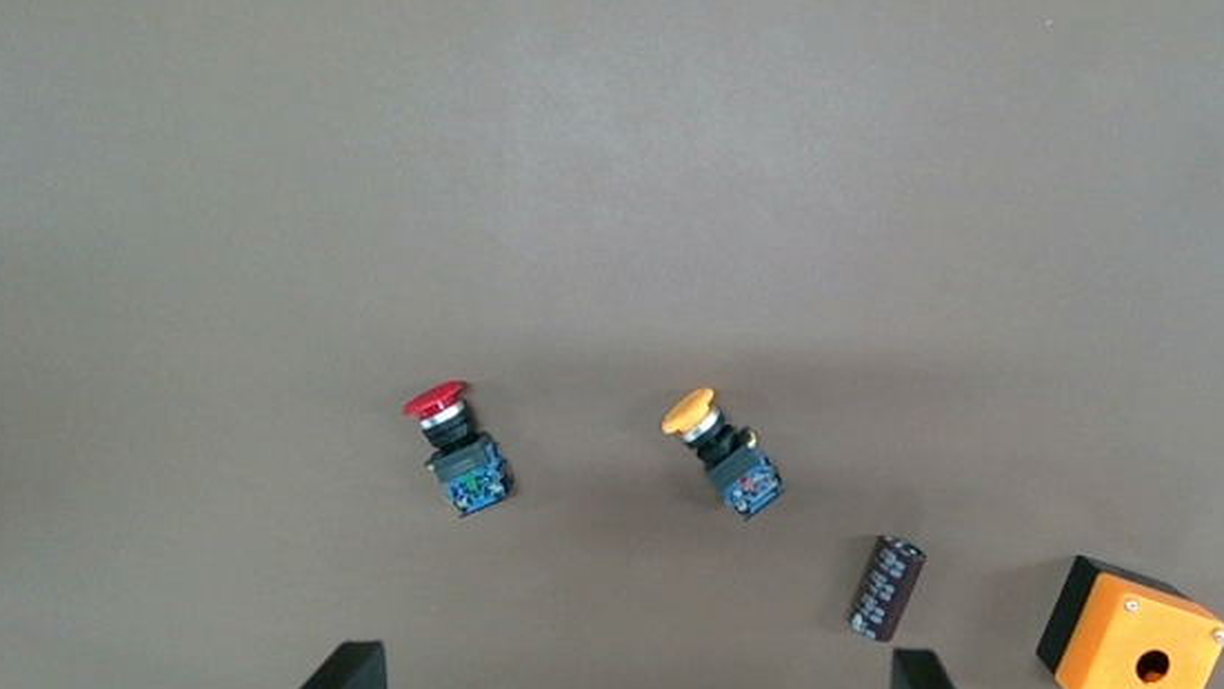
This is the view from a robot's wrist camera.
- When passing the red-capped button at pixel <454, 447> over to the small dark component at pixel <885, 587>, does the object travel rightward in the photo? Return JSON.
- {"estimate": "yes"}
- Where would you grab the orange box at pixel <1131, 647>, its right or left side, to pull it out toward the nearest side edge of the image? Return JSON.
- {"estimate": "right"}
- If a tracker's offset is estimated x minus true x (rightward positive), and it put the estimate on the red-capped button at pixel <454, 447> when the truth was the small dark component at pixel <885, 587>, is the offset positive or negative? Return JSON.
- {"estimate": "negative"}
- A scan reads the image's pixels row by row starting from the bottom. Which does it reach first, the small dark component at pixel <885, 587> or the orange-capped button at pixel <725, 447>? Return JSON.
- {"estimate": "the small dark component"}
